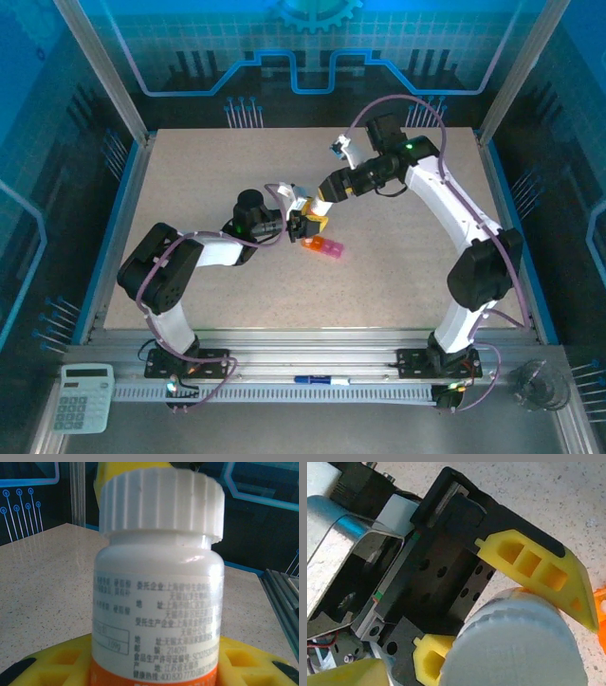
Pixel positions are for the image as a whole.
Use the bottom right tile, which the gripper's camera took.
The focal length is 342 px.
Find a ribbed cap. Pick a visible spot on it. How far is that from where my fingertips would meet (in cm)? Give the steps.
Where the fingertips would meet: at (511, 675), depth ≈ 9.3 cm
Ribbed cap: at (514, 684), depth ≈ 9.1 cm
Forward = object depth - fingertip depth = 9.1 - 9.3 = -0.2 cm
Right of the fingertips ≈ 0.1 cm
Down from the fingertips ≈ 0.2 cm
Distance = √(forward² + right² + down²) = √((-0.2)² + 0.1² + 0.2²) = 0.3 cm
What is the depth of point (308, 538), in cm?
10.2
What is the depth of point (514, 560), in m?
0.156
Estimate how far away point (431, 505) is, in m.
0.169
